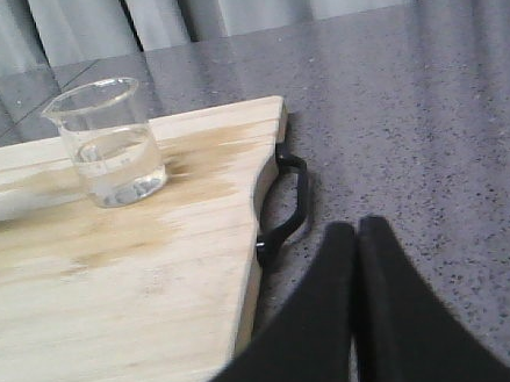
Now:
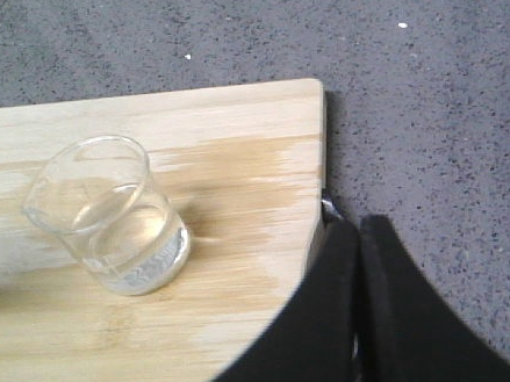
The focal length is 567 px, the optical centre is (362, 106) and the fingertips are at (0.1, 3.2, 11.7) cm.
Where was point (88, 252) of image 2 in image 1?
[87, 157]
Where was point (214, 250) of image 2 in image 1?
[185, 178]
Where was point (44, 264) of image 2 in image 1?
[46, 204]
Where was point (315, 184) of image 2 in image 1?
[271, 138]
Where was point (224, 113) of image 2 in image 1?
[205, 119]
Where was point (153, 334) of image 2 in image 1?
[128, 221]
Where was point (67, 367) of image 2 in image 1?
[56, 246]
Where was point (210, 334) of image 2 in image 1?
[175, 214]
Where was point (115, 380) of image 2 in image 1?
[94, 245]
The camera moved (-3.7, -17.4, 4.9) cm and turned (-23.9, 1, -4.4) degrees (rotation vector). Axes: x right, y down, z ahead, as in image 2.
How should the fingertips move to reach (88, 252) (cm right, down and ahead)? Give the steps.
Match in image 1: (87, 157)
Lens distortion: small
Corrected for the turn = (87, 157) rotated by (23.9, -1, 4.4) degrees = (64, -111)
Shift in y = -111 - 252 = -363 px
Pixels from centre = -111 - 106 = -217 px
Depth = (focal length × move down - pixels from centre × move ahead) / shift = (567 × (-17.4) - (-217) × 4.9) / (-363) = (-9865.8 - (-1063.3)) / (-363) = -8802.5 / (-363) = 24.2 cm
Right of the camera ≈ -11.6 cm
Down from the camera ≈ 6.2 cm
Offset = (right, down, depth) - fingertips = (-11.6, 6.2, 24.2) - (0.1, 3.2, 11.7) = (-11.7, 3.0, 12.5) cm
Between the fingers? no
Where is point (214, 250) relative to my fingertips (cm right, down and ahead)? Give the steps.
Match in image 1: (185, 178)
Lens distortion: small
Corrected for the turn = (185, 178) rotated by (23.9, -1, 4.4) degrees = (171, -79)
Shift in y = -79 - 250 = -329 px
Pixels from centre = -79 - 106 = -185 px
Depth = (focal length × move down - pixels from centre × move ahead) / shift = (567 × (-17.4) - (-185) × 4.9) / (-329) = (-9865.8 - (-906.5)) / (-329) = -8959.3 / (-329) = 27.2 cm
Right of the camera = (x - centre x) × depth / focal length = (214 - 362) × 27.2 / 567 = -7.1 cm
Down from the camera = (y - centre y) × depth / focal length = (250 - 106) × 27.2 / 567 = 6.9 cm
Offset = (right, down, depth) - fingertips = (-7.1, 6.9, 27.2) - (0.1, 3.2, 11.7) = (-7.2, 3.7, 15.5) cm
Between the fingers? no
